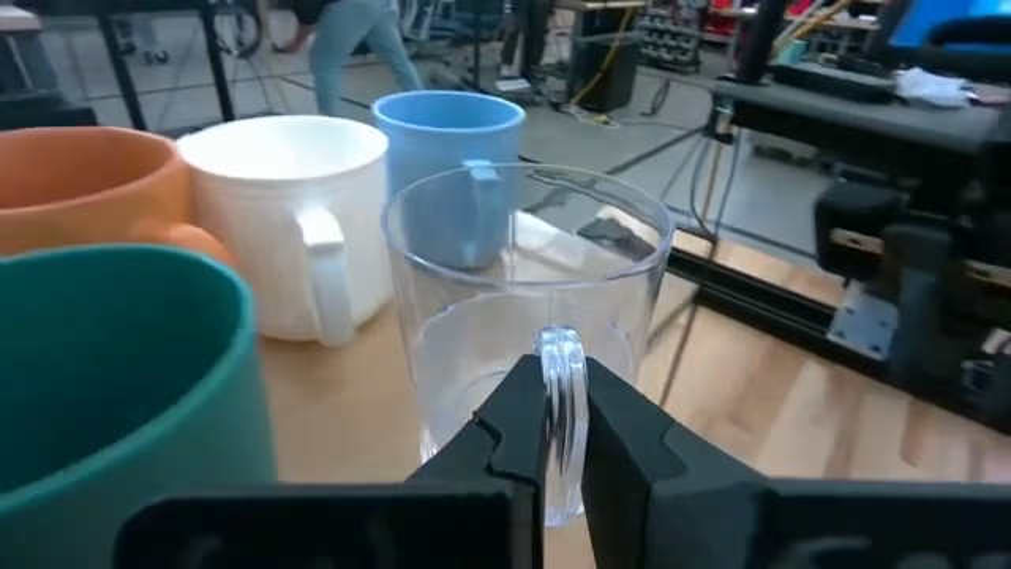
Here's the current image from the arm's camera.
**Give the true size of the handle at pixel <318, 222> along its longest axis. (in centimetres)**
5.4 cm

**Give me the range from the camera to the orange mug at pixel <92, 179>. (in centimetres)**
20.9 cm

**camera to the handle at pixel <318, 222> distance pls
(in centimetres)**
19.7 cm

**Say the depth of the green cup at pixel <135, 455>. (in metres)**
0.083 m

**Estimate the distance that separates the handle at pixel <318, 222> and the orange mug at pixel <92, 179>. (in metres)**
0.101 m

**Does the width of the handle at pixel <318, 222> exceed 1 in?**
no

